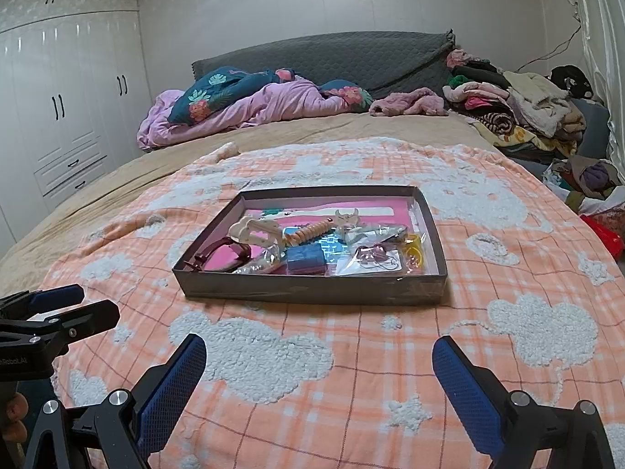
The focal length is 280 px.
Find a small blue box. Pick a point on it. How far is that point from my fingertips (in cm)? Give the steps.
Where the fingertips would meet: at (321, 338), depth ~ 12.9 cm
Small blue box: at (304, 258), depth ~ 31.3 cm
Forward = object depth - fingertip depth = 31.3 - 12.9 = 18.4 cm
Right of the fingertips ~ -1.7 cm
Down from the fingertips ~ -3.9 cm
Total distance = sqrt(forward**2 + right**2 + down**2) = sqrt(18.4**2 + (-1.7)**2 + (-3.9)**2) = 18.9 cm
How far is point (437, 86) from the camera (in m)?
1.616
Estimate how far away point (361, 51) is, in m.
1.632
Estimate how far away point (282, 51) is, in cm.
173.6
